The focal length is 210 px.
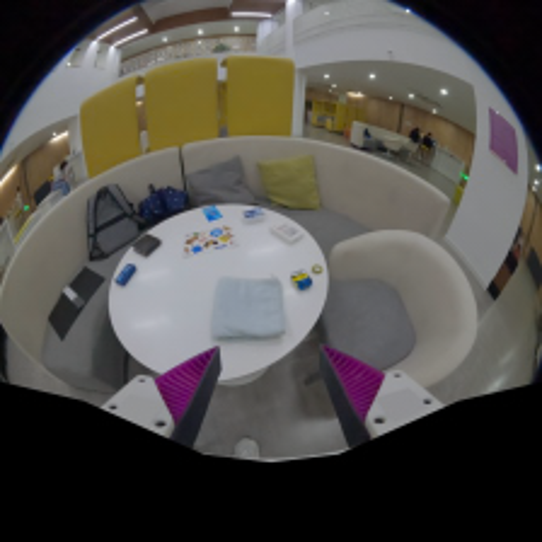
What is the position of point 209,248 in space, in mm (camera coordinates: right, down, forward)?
(-236, -85, 783)

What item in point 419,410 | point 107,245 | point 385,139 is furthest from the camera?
point 385,139

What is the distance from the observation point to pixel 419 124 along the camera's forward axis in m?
4.865

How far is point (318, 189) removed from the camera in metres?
1.474

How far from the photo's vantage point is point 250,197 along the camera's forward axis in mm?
1404

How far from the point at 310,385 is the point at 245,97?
2.027 meters

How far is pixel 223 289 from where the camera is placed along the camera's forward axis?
63.2 cm

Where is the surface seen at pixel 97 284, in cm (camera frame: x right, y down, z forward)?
(-100.5, 8.2, 91.0)

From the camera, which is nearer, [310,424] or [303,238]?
[303,238]

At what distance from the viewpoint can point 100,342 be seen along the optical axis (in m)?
0.744

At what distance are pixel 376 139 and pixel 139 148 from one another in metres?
6.451

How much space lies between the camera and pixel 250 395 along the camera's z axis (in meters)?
1.012

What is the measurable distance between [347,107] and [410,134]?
8.239 feet

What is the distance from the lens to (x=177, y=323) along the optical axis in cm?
55.3

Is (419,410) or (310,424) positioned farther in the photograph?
(310,424)

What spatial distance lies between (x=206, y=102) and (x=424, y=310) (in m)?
1.870

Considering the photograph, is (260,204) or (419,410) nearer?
(419,410)

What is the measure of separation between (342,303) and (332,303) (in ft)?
0.145

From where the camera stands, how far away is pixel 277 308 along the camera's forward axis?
1.932 feet

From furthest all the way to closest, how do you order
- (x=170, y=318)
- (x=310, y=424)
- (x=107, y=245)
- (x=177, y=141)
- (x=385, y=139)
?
(x=385, y=139) → (x=177, y=141) → (x=107, y=245) → (x=310, y=424) → (x=170, y=318)

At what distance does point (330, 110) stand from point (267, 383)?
8.264 m

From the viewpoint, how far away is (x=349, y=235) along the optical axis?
1.278 m

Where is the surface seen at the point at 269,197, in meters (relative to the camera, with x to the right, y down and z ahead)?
(-0.011, -0.539, 1.502)
